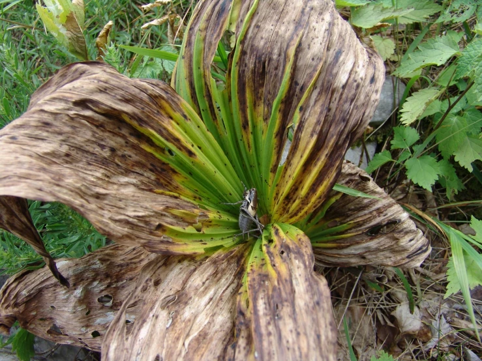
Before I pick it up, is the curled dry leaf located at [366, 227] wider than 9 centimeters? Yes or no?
no

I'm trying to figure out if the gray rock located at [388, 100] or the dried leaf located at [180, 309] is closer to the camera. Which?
the dried leaf

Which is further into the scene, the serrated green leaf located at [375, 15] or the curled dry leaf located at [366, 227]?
the serrated green leaf

